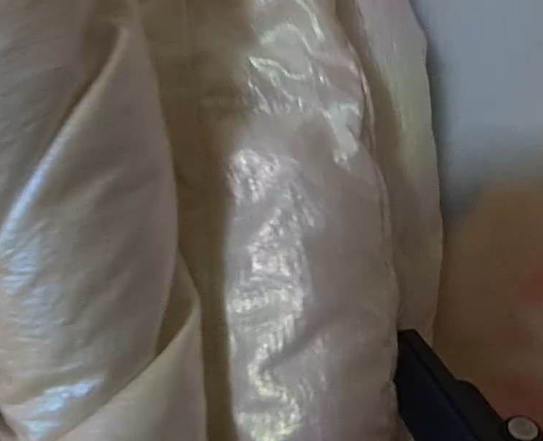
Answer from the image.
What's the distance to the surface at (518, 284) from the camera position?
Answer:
approx. 11.8 centimeters
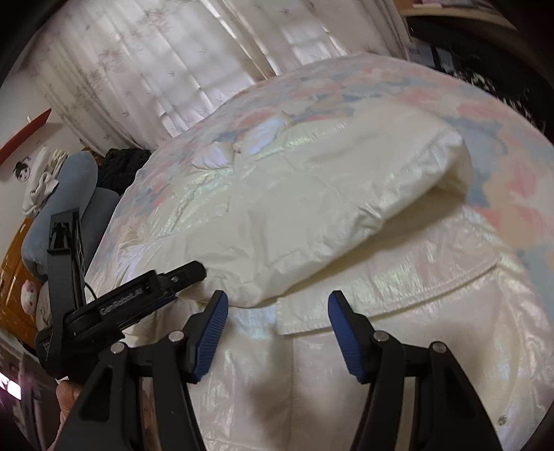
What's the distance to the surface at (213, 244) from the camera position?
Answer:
approx. 23.3 centimeters
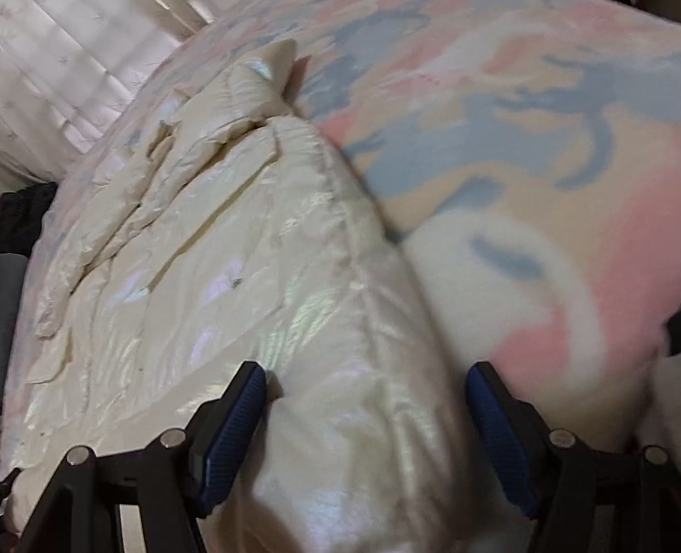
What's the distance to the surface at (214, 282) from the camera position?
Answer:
approx. 18.5 centimeters
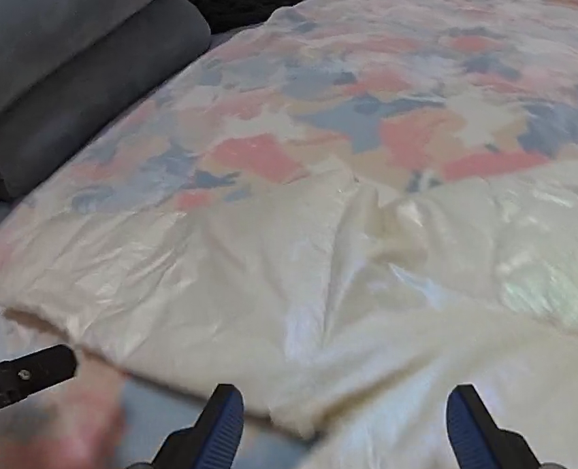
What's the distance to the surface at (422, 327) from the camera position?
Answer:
approx. 20.1 centimeters
